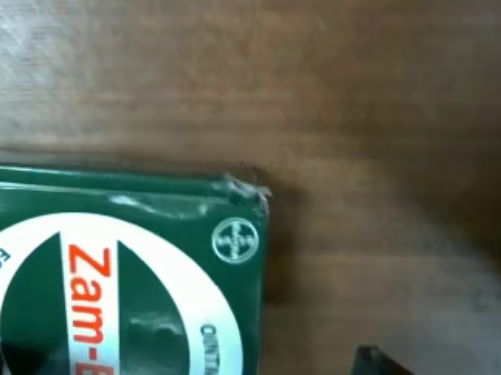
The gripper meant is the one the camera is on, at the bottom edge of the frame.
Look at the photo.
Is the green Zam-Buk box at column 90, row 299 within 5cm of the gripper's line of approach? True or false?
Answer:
true
